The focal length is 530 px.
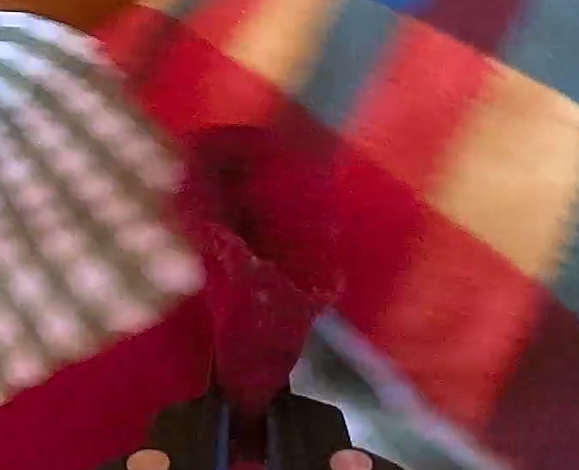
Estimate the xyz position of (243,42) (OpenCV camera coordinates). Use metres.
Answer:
(-0.018, -0.079, 0.209)

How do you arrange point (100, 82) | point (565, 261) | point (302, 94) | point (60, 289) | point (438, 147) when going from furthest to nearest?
1. point (100, 82)
2. point (60, 289)
3. point (302, 94)
4. point (438, 147)
5. point (565, 261)

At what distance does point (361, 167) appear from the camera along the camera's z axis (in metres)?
0.16

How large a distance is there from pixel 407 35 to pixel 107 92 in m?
0.20

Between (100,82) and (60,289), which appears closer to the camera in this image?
(60,289)

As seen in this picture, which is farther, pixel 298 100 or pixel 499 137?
pixel 298 100

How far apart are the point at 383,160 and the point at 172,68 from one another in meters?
0.12

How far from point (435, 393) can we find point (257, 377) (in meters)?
0.06

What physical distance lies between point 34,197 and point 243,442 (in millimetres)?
225

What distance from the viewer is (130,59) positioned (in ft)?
0.83

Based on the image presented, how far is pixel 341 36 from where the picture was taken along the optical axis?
0.18m

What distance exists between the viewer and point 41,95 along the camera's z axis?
1.061 feet

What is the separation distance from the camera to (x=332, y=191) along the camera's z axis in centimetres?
16.3

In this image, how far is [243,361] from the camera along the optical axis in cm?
10.2

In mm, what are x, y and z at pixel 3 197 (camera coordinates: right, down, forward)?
(-169, -23, 285)

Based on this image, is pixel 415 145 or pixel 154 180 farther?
pixel 154 180

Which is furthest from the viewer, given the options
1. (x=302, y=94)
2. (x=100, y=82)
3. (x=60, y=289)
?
(x=100, y=82)

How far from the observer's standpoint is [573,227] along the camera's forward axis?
12.0 cm

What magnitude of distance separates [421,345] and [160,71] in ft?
0.56

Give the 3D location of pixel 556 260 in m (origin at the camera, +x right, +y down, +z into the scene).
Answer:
(0.066, 0.006, 0.120)

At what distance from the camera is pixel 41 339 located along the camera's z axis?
8.79 inches

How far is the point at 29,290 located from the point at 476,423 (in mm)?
212

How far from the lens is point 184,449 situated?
0.273 feet
